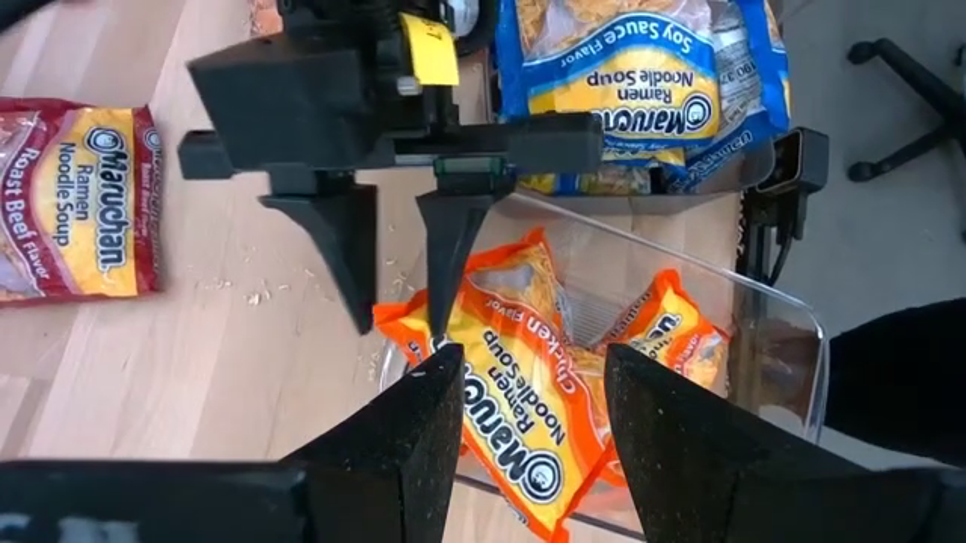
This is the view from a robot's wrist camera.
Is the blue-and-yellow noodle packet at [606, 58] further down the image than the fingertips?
No.
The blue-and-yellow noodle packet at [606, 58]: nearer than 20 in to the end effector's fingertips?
Yes.
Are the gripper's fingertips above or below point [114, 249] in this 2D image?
Below.
